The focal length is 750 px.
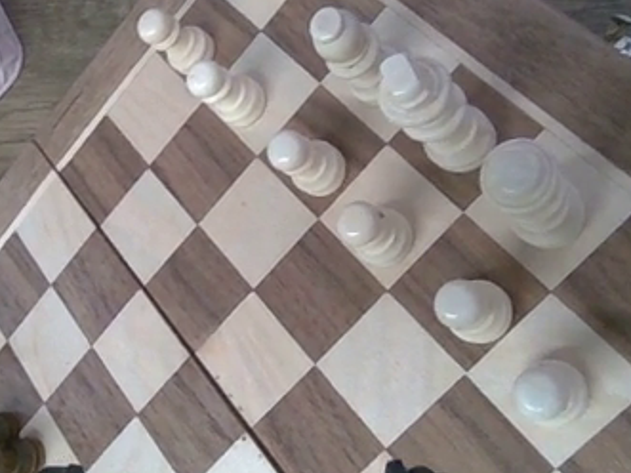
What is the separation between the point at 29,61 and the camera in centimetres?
32.6

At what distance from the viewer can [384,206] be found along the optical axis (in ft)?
0.713

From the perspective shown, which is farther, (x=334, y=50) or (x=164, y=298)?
(x=164, y=298)

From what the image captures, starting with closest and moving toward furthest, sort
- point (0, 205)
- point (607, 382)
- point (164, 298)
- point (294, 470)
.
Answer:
point (607, 382) < point (294, 470) < point (164, 298) < point (0, 205)

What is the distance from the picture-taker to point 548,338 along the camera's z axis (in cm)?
19.3

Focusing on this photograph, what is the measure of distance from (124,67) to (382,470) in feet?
0.542

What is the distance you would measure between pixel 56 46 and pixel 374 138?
0.571 feet

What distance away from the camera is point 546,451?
0.189 metres

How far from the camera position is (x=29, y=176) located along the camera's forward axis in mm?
278

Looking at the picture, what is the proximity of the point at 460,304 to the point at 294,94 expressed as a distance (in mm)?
93

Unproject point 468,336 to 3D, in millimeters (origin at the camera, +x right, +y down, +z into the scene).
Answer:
(37, 25, 191)

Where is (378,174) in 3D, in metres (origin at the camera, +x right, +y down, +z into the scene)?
(0.018, -0.018, 0.220)

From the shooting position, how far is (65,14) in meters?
0.322

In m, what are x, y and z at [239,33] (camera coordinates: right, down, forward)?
(-0.026, -0.068, 0.248)

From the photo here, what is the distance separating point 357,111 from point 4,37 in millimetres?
186

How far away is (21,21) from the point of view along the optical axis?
1.094 ft

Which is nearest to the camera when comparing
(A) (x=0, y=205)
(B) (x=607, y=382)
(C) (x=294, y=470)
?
(B) (x=607, y=382)

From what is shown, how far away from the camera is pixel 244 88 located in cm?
23.1

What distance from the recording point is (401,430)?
0.668 feet

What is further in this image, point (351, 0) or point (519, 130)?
point (351, 0)

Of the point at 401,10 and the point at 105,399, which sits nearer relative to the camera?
the point at 401,10

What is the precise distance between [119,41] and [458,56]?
127 mm

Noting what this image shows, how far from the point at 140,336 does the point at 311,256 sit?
67 mm
